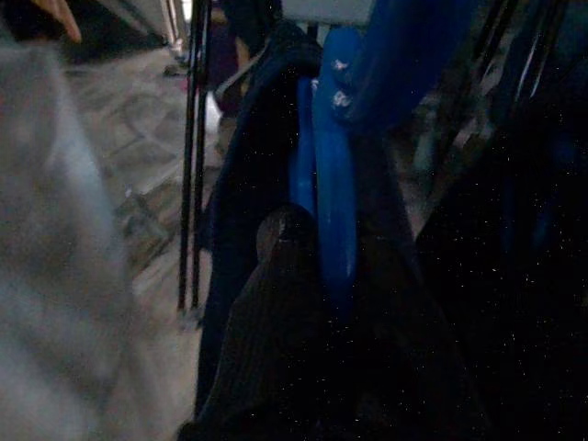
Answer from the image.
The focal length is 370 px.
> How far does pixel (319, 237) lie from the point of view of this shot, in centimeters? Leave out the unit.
7.3
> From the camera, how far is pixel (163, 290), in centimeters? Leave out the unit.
100.9
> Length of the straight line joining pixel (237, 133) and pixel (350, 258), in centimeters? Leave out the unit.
7.2
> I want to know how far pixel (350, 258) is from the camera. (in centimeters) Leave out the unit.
6.9
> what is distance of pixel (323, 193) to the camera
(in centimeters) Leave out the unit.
7.5
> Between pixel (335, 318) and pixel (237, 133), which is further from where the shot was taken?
pixel (237, 133)
